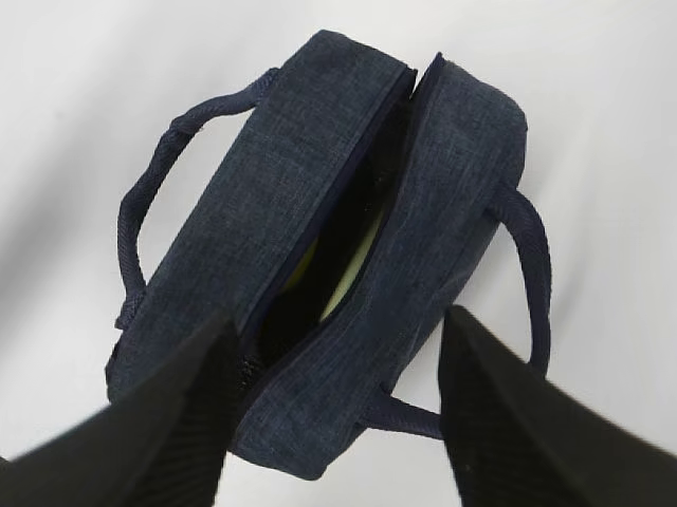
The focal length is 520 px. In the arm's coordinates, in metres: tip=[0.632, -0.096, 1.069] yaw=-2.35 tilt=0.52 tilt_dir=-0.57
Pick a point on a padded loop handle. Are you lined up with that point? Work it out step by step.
Padded loop handle: pixel (186, 126)
Going straight down, the gripper lands at: (360, 310)
Gap right in the image ≈ -0.105 m
Gap up in the image ≈ 0.105 m
Image right, in the arm's axes = (cos(yaw), sin(yaw)) = (cos(-2.35), sin(-2.35)) = (-0.703, -0.711)
Image up, in the arm's axes = (-sin(yaw), cos(yaw)) = (0.711, -0.703)
Move = gap right × image right + gap up × image up = -0.105 × (-0.703, -0.711) + 0.105 × (0.711, -0.703) = (0.148, 0.001) m
Target = tip + move = (0.632, -0.096) + (0.148, 0.001) = (0.780, -0.095) m
Distance to move = √(0.148² + 0.001²) = 0.148 m
Lined up (within 0.02 m)? 0.148 ≥ 0.02, so no
